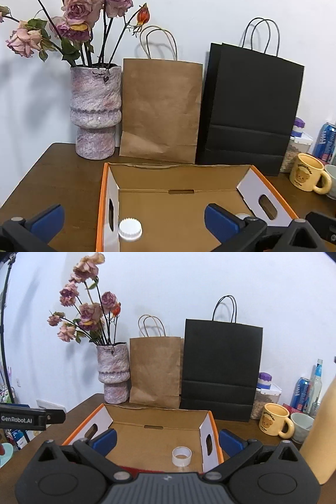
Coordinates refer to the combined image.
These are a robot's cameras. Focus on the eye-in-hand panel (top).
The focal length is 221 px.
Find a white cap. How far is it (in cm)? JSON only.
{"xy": [130, 229], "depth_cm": 34.7}
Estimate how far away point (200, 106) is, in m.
0.550
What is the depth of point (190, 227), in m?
0.378
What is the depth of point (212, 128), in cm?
51.6
